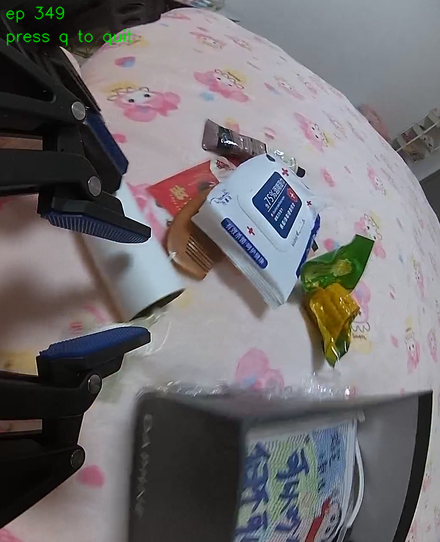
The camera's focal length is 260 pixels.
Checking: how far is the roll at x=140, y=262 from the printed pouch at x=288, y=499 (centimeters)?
19.5 cm
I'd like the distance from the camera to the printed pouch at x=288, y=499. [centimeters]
12.9 cm
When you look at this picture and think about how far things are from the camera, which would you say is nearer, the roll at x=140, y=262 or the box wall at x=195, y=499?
the box wall
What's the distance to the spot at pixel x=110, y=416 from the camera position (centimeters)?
13.3 cm
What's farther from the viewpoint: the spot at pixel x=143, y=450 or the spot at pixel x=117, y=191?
the spot at pixel x=117, y=191
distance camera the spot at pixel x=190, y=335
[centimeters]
17.6 cm
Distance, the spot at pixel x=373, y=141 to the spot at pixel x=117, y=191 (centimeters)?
92.9 cm
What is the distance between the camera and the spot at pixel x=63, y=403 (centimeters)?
6.1 cm
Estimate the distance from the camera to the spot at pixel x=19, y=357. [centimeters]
11.4 cm
